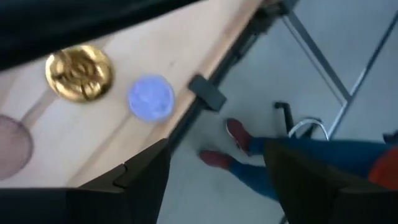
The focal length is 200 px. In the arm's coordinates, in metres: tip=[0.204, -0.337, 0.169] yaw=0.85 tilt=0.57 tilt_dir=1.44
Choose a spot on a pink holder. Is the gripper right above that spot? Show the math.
Pink holder: at (12, 148)
Where the gripper would land: (147, 124)
Error right in the image ≈ -0.134 m
Error up in the image ≈ -0.018 m
Image right, in the arm's axes = (cos(yaw), sin(yaw)) = (cos(0.85), sin(0.85)) = (0.660, 0.751)
Image up, in the arm's axes = (-sin(yaw), cos(yaw)) = (-0.751, 0.660)
Move = error right * image right + error up * image up = -0.134 * (0.660, 0.751) + (-0.018) * (-0.751, 0.660) = (-0.075, -0.113) m
Target = tip + move = (0.204, -0.337) + (-0.075, -0.113) = (0.129, -0.450) m
Distance to move = sqrt((-0.075)^2 + (-0.113)^2) = 0.136 m
Lined up (within 0.02 m)? 0.136 >= 0.02, so no
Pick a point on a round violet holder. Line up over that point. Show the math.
Round violet holder: at (151, 98)
Where the gripper would land: (147, 124)
Error right in the image ≈ -0.004 m
Error up in the image ≈ 0.031 m
Image right, in the arm's axes = (cos(yaw), sin(yaw)) = (cos(0.85), sin(0.85)) = (0.660, 0.751)
Image up, in the arm's axes = (-sin(yaw), cos(yaw)) = (-0.751, 0.660)
Move = error right * image right + error up * image up = -0.004 * (0.660, 0.751) + 0.031 * (-0.751, 0.660) = (-0.026, 0.017) m
Target = tip + move = (0.204, -0.337) + (-0.026, 0.017) = (0.178, -0.320) m
Distance to move = sqrt((-0.026)^2 + 0.017^2) = 0.031 m
Lined up before the move (within 0.02 m)? 0.031 >= 0.02, so no
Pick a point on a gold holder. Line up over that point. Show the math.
Gold holder: at (79, 72)
Where the gripper would land: (147, 124)
Error right in the image ≈ -0.073 m
Error up in the image ≈ 0.059 m
Image right, in the arm's axes = (cos(yaw), sin(yaw)) = (cos(0.85), sin(0.85)) = (0.660, 0.751)
Image up, in the arm's axes = (-sin(yaw), cos(yaw)) = (-0.751, 0.660)
Move = error right * image right + error up * image up = -0.073 * (0.660, 0.751) + 0.059 * (-0.751, 0.660) = (-0.092, -0.016) m
Target = tip + move = (0.204, -0.337) + (-0.092, -0.016) = (0.112, -0.353) m
Distance to move = sqrt((-0.092)^2 + (-0.016)^2) = 0.093 m
Lined up before the move (within 0.02 m)? 0.093 >= 0.02, so no
